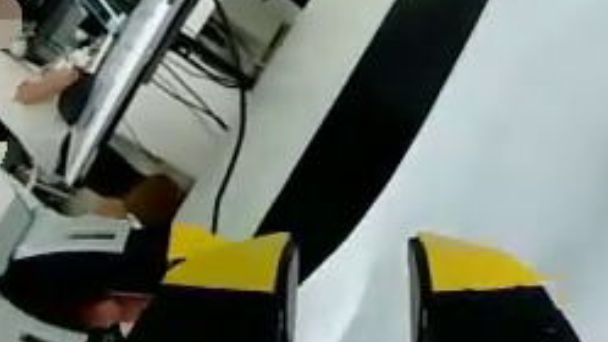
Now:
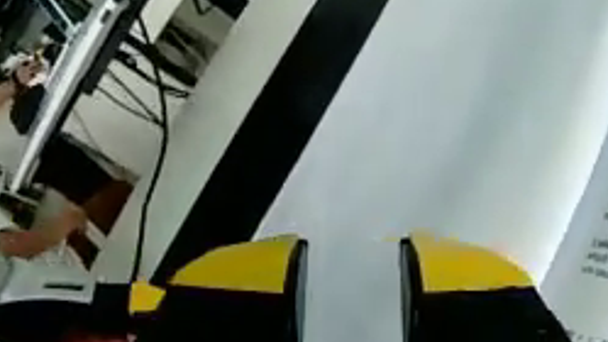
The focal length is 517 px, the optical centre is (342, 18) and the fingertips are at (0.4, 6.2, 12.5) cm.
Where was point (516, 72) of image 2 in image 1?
out of view
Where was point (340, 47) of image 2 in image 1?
[449, 24]
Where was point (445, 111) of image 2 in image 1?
[598, 79]
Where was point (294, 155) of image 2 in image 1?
[406, 140]
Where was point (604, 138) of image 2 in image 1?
out of view
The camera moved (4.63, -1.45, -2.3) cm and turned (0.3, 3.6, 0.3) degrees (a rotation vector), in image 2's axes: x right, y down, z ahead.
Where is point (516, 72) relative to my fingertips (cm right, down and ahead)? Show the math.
Same point in image 1: out of view, so can't triangulate
Depth ≈ 18.9 cm
Right of the camera ≈ 6.6 cm
Down from the camera ≈ 2.0 cm
From the fingertips = (right, down, depth) - fingertips = (6.6, 2.0, 18.9) - (0.4, 6.2, 12.5) = (6.2, -4.2, 6.4) cm
If I closed now, would that point be between the fingertips? no
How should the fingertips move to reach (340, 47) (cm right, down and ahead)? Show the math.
Same point in image 1: (449, 24)
Lens distortion: small
Corrected for the turn = (449, 24) rotated by (-0.3, -3.6, -0.3) degrees = (416, 26)
Parallax in x = 416 - 340 = 76 px
Pixels from centre = 416 - 342 = 74 px
Depth = (focal length * move right - pixels from centre * move ahead) / parallax = (517 * 4.63 - 74 * (-2.3)) / 76 = (2393.71 - (-170.2)) / 76 = 2563.91 / 76 = 33.7 cm
Right of the camera = (x - centre x) * depth / focal length = (340 - 342) * 33.7 / 517 = -0.1 cm
Down from the camera = (y - centre y) * depth / focal length = (47 - 18) * 33.7 / 517 = 1.9 cm
From the fingertips = (right, down, depth) - fingertips = (-0.1, 1.9, 33.7) - (0.4, 6.2, 12.5) = (-0.5, -4.3, 21.2) cm
If I closed now, would that point be between the fingertips? no
